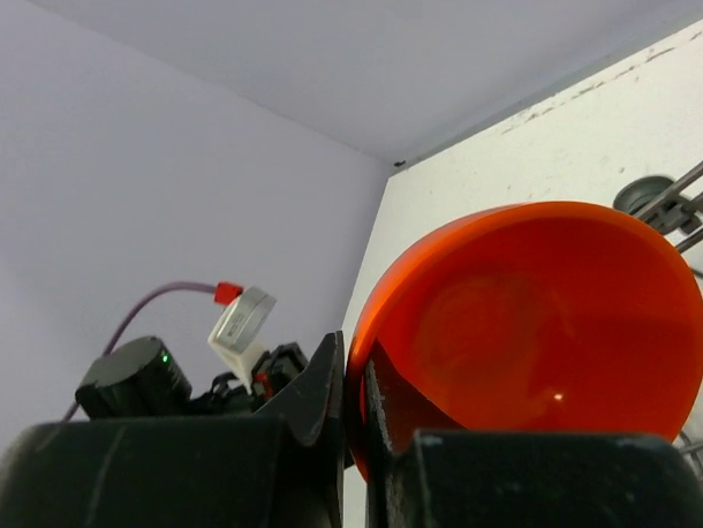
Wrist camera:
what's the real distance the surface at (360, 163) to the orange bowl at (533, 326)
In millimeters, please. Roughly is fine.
787 mm
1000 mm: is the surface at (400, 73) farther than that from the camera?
No
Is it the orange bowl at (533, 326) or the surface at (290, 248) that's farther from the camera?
The surface at (290, 248)
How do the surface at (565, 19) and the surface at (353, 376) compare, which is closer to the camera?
The surface at (353, 376)
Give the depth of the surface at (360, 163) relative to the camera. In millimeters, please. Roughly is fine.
920 mm
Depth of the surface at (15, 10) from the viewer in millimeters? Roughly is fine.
738 mm
